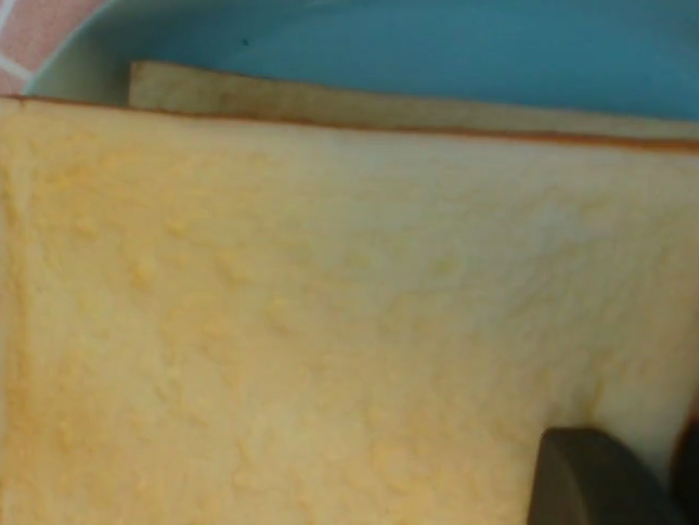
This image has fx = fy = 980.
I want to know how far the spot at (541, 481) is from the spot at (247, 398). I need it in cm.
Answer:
roughly 4.6 centimetres
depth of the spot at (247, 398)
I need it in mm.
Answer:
roughly 143 millimetres
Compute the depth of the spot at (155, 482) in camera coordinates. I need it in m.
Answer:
roughly 0.148 metres
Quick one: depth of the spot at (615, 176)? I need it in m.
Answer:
roughly 0.123 metres
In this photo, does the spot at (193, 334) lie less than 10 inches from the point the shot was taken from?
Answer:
yes
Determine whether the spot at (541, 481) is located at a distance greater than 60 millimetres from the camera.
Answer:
yes
